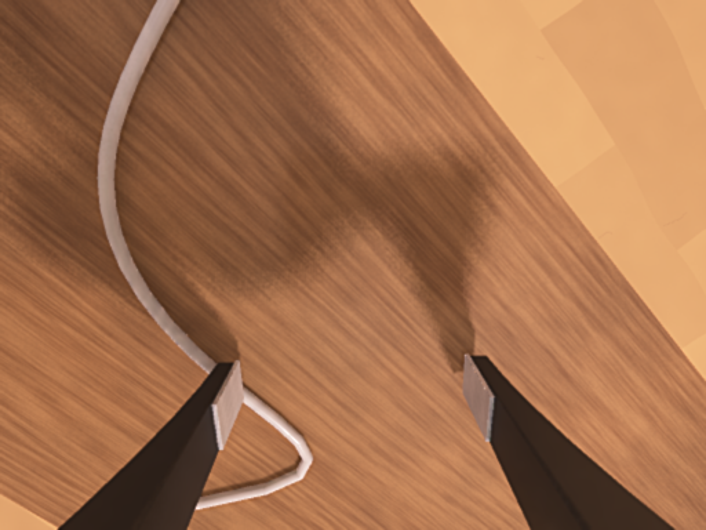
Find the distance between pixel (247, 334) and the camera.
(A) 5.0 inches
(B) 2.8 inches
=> A
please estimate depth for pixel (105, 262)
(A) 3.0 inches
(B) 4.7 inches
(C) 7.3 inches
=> B
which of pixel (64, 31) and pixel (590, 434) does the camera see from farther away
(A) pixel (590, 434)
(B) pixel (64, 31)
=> A
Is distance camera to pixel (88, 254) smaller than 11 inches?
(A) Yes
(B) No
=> A
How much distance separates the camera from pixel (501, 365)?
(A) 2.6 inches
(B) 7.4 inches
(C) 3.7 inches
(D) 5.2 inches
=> D
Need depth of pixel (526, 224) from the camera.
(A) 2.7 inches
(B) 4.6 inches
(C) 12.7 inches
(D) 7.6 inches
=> B
